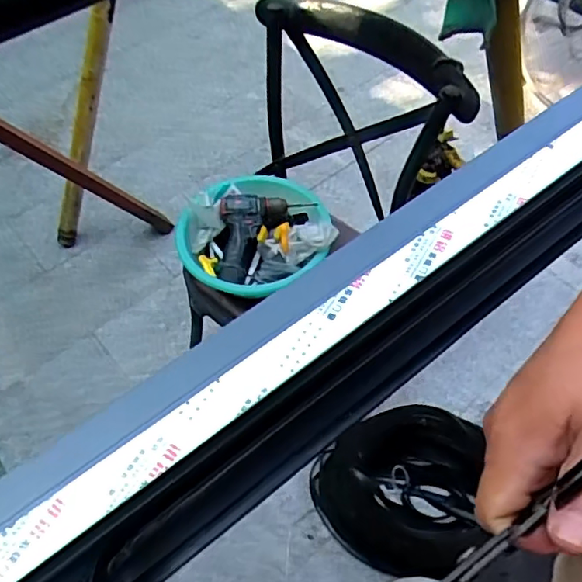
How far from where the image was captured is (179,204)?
2.045 metres

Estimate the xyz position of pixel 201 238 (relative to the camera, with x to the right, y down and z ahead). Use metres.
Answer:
(-0.192, -0.112, 1.221)

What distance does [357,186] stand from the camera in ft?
6.568

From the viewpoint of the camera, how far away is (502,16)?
2.725 ft

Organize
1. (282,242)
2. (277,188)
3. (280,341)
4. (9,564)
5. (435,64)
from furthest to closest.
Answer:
(277,188) > (282,242) > (435,64) > (280,341) > (9,564)

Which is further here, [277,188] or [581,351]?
[277,188]

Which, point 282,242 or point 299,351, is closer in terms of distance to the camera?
point 299,351

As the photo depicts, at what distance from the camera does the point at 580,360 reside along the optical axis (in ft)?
0.953

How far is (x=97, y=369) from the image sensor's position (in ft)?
5.379

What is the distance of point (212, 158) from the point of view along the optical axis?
2167 millimetres

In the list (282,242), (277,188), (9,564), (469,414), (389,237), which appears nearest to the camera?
(9,564)

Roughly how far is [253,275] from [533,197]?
0.827 metres

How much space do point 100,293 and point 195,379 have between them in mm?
1580

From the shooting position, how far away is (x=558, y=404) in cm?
28.7

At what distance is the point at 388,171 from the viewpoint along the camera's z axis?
2.082 meters

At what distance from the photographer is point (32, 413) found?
1575 mm

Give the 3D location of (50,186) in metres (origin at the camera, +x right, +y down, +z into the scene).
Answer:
(-0.905, -0.393, 2.145)

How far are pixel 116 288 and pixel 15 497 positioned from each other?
158.9 centimetres

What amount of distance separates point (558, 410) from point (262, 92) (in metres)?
2.452

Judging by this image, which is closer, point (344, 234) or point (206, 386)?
point (206, 386)

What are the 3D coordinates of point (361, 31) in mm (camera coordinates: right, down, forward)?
(135, -500, 1096)

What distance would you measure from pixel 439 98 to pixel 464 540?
90.0 cm

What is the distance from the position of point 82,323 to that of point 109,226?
0.389 metres
